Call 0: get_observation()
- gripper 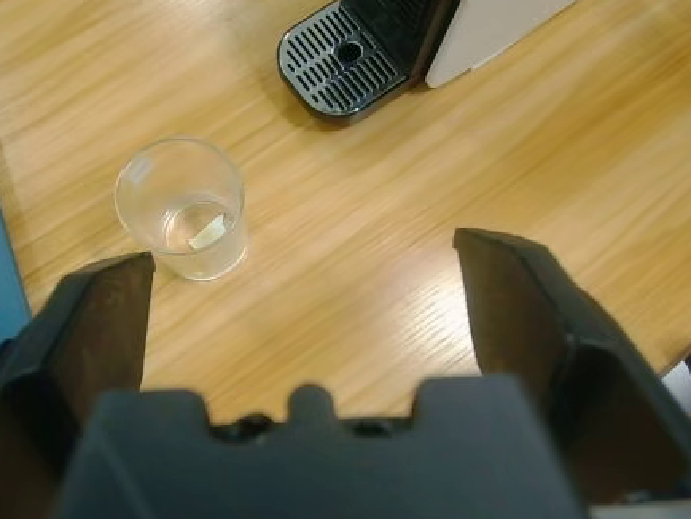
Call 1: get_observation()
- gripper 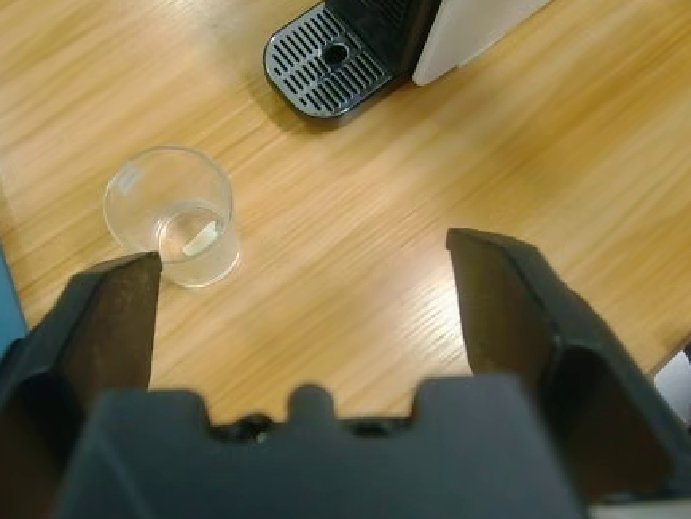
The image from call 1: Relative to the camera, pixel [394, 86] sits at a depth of 38cm.
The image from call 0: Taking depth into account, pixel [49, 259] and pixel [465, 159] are 32cm apart.
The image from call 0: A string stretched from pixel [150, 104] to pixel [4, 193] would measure 13cm.
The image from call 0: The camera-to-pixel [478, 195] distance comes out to 38cm.
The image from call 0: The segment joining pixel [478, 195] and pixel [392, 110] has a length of 9cm.
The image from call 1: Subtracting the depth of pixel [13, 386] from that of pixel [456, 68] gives 33cm.
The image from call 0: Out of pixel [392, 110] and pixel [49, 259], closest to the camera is pixel [49, 259].
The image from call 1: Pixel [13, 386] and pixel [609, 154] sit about 43cm from each other.
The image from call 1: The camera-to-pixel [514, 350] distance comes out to 9cm.
